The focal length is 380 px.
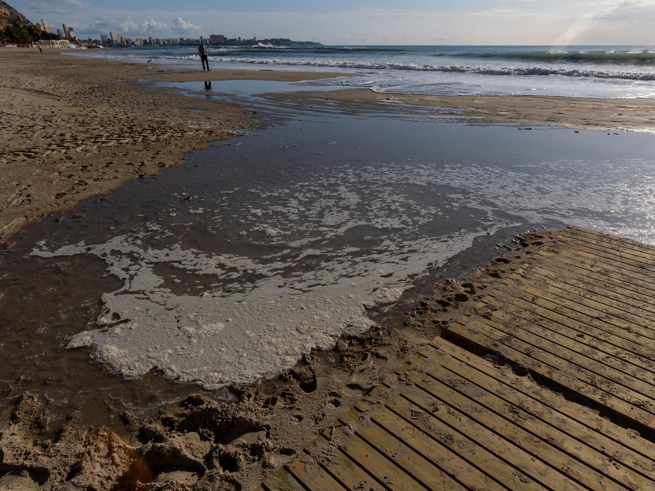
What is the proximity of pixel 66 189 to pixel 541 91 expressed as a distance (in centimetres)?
2714

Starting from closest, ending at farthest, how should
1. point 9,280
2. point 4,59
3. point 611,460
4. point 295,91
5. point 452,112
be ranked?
point 611,460 → point 9,280 → point 452,112 → point 295,91 → point 4,59

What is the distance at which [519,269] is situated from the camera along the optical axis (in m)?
5.26

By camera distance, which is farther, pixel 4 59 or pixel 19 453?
pixel 4 59

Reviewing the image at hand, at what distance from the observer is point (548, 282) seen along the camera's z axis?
4.95 metres

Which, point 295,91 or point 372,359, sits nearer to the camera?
point 372,359

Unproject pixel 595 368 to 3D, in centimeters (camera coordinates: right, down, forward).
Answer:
(253, 116, 347)

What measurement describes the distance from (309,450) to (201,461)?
86cm

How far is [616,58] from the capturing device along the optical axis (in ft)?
147

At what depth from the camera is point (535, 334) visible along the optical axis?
3.96 meters

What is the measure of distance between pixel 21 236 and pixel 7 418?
4.14 meters

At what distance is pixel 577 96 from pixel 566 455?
25.7 meters

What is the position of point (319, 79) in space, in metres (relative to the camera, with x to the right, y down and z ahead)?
(-0.57, -13.19, 31.00)

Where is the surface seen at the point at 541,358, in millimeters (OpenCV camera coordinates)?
(2095, 1103, 3628)

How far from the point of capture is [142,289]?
204 inches

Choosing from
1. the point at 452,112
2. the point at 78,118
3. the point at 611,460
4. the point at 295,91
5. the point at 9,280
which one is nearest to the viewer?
the point at 611,460

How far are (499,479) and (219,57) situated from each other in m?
80.8

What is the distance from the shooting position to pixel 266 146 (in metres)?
11.8

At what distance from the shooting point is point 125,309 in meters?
4.77

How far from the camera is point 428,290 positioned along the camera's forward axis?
515 centimetres

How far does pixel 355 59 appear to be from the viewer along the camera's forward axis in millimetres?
62776

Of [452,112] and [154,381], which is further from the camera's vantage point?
[452,112]

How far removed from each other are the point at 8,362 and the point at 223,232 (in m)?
3.36
